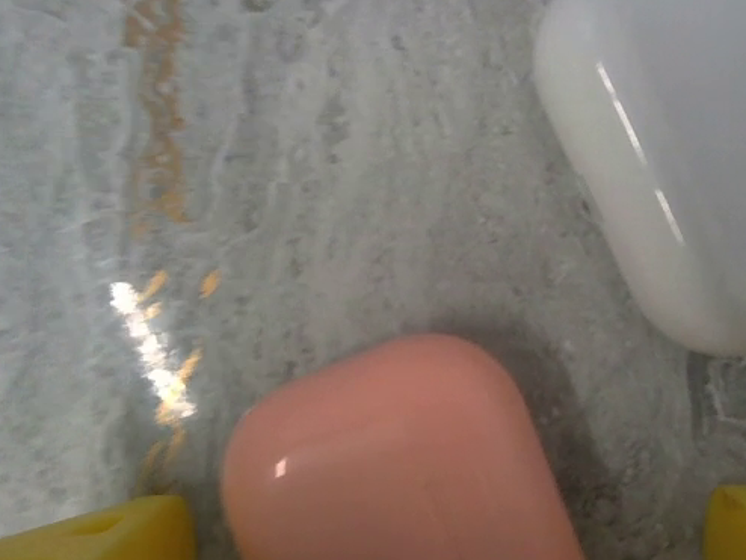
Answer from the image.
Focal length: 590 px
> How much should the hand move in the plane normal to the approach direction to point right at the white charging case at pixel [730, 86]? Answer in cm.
3.5 centimetres right and 6.4 centimetres up
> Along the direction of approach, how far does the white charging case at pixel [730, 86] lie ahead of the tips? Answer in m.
about 0.009 metres
